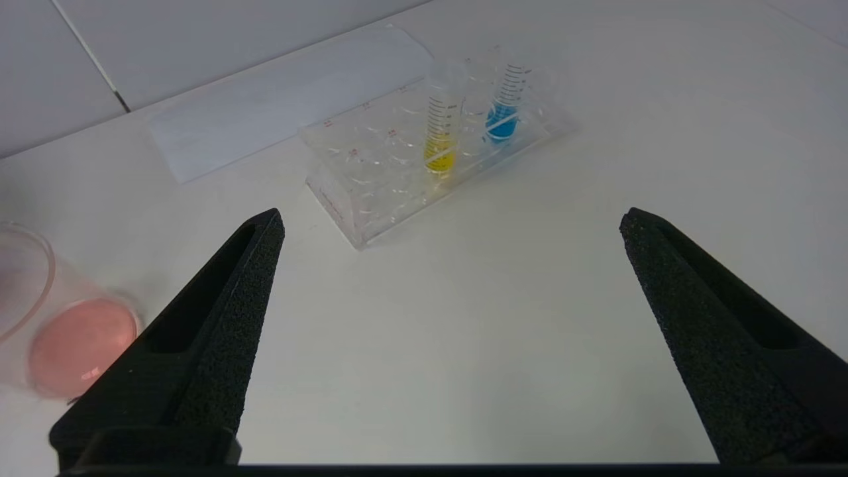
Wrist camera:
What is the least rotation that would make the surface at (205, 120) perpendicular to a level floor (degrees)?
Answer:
~84°.
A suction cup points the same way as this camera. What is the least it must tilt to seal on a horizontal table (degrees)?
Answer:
~30°.
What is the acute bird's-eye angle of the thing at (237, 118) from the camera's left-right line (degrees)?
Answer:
~38°.
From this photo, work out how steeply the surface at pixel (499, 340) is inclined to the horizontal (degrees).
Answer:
~0°.
